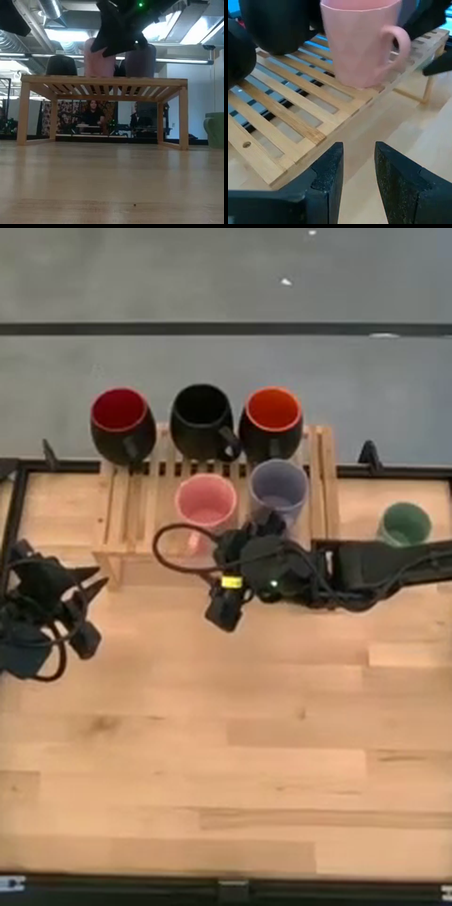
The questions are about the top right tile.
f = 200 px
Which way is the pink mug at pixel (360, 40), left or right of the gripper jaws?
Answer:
Easy: right.
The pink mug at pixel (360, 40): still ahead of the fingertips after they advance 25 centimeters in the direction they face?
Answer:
No.
